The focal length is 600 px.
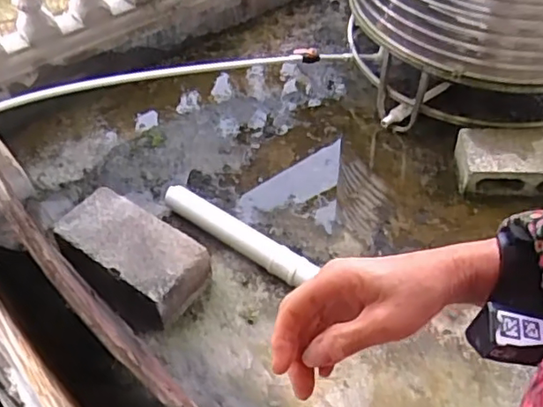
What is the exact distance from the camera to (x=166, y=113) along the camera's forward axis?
211.6cm

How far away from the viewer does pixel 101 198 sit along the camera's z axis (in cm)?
165.7

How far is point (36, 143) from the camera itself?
2.077 m

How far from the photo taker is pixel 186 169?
1954 mm

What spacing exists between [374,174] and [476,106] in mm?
481

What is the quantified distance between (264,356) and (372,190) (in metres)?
0.752

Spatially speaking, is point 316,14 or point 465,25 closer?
point 465,25

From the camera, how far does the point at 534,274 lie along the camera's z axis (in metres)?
0.394

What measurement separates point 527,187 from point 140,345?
119.1cm

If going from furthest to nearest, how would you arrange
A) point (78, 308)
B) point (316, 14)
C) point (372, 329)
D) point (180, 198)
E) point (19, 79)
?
point (316, 14)
point (19, 79)
point (180, 198)
point (78, 308)
point (372, 329)

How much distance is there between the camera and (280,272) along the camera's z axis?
161.0 cm

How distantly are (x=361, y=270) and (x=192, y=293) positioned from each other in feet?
4.074

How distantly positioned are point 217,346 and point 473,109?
4.233ft

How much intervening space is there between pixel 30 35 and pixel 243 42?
78.0 centimetres

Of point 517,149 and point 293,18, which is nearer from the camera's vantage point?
point 517,149

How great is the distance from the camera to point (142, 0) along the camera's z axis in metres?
2.151

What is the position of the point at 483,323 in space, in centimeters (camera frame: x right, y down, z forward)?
(14.0, 8.0, 39.0)

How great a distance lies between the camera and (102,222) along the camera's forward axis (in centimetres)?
159.9

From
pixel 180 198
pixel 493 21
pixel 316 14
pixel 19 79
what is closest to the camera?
pixel 493 21

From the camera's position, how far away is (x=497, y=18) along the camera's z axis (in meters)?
1.595

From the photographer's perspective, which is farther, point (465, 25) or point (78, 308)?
point (465, 25)

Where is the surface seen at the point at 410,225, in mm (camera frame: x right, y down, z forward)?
(418, 65, 1783)

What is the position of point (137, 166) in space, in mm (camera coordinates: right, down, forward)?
(-437, -119, 1953)
